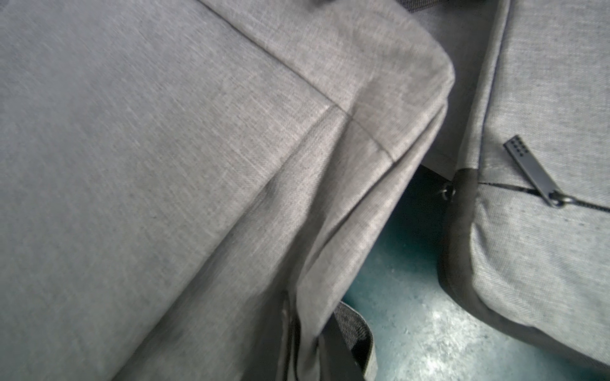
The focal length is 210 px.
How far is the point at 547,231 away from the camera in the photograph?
0.098 metres

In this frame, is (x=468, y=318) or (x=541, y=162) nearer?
(x=541, y=162)

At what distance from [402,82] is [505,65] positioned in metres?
0.074

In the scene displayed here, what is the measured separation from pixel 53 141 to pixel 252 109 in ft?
0.356

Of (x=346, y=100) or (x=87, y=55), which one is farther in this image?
(x=87, y=55)

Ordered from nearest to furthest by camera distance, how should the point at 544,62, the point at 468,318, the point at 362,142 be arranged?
the point at 362,142 < the point at 544,62 < the point at 468,318

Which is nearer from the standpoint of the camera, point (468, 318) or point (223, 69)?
point (223, 69)

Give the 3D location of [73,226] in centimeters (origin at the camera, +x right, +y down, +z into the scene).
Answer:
(-10.6, 1.8, 9.8)

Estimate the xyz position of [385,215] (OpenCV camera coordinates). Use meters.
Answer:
(0.031, 0.010, 0.081)

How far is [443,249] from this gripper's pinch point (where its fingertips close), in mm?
80

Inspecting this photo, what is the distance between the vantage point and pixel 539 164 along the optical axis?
9.9 cm

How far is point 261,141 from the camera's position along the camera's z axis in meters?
0.090

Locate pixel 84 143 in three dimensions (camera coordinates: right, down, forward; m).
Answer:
(-0.109, -0.020, 0.106)

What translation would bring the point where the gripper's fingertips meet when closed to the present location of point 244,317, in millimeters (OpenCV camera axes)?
(-27, 7, 4)

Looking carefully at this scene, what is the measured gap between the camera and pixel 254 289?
0.321 feet

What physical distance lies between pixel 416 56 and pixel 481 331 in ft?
0.578

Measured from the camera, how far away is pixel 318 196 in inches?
3.47

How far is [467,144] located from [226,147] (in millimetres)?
121

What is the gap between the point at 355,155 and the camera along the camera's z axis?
3.26 inches

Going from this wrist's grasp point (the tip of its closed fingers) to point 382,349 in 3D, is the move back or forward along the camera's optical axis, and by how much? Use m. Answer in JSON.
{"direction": "forward", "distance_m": 0.058}

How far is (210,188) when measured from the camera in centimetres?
9.1

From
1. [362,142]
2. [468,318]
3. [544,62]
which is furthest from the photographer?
[468,318]

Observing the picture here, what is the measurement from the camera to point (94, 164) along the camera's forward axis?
103mm

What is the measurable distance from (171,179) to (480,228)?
147mm

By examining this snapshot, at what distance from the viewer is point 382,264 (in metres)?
0.163

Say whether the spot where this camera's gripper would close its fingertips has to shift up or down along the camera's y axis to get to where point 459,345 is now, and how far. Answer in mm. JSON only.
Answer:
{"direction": "down", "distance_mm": 54}

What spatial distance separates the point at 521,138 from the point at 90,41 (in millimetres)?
233
